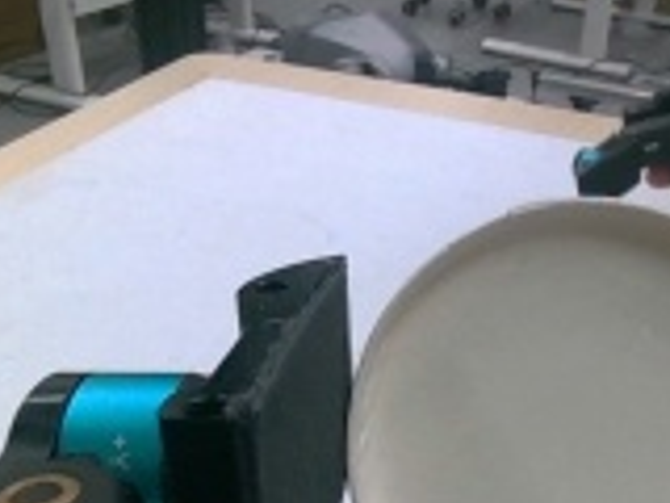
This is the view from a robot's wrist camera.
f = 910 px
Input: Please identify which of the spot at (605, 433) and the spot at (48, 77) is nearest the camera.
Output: spot at (605, 433)
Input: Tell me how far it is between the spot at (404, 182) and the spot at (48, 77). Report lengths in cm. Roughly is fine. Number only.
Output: 217
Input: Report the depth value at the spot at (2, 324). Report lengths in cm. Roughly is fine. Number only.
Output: 45
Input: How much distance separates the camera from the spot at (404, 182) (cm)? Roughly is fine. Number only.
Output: 59
